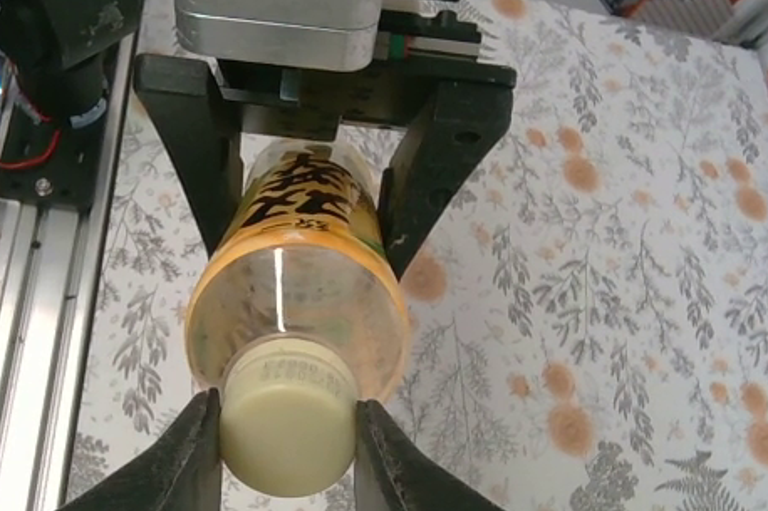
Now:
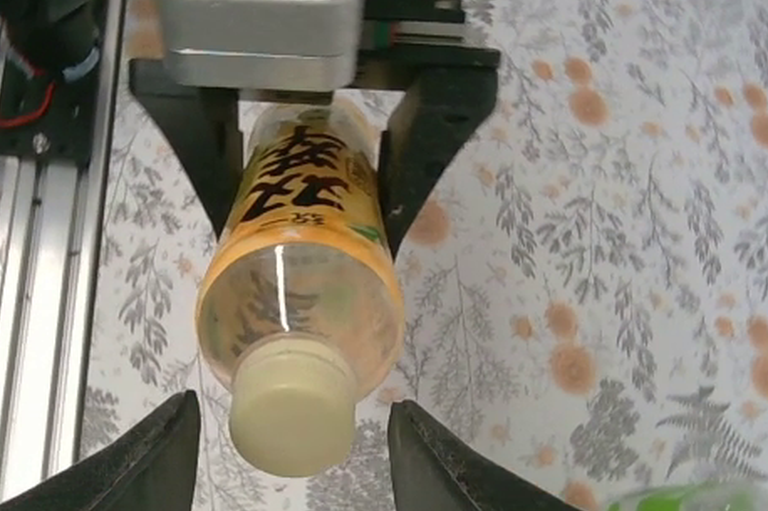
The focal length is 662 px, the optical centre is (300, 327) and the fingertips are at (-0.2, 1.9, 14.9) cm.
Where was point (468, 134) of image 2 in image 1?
[477, 161]
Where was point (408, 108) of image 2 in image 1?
[414, 137]
